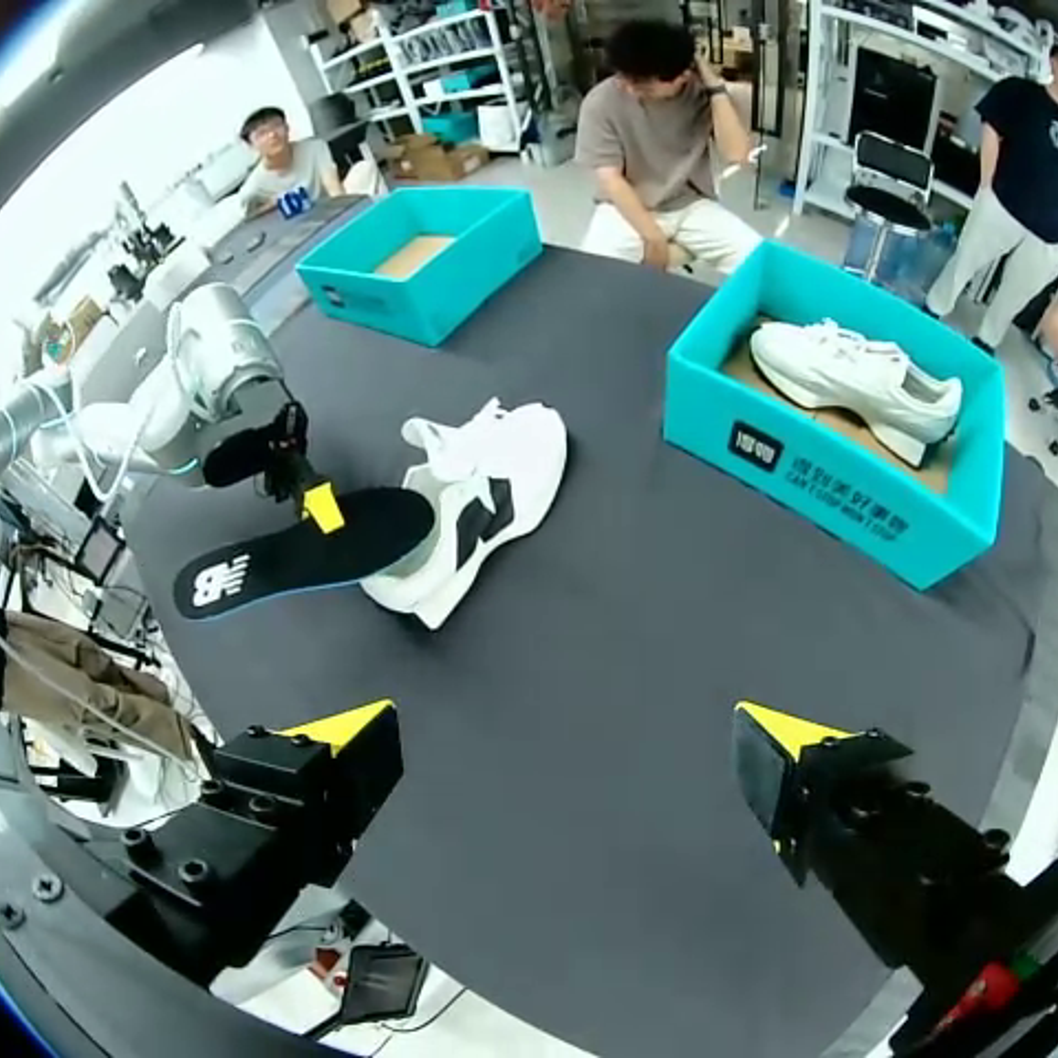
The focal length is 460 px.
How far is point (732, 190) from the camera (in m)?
2.113
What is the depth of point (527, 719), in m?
0.436
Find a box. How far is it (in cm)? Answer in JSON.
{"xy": [424, 298], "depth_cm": 59.2}
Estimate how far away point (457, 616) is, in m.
0.489
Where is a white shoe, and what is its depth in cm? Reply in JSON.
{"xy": [492, 472], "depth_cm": 46.6}
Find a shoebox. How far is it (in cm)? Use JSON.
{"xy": [926, 519], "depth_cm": 34.0}
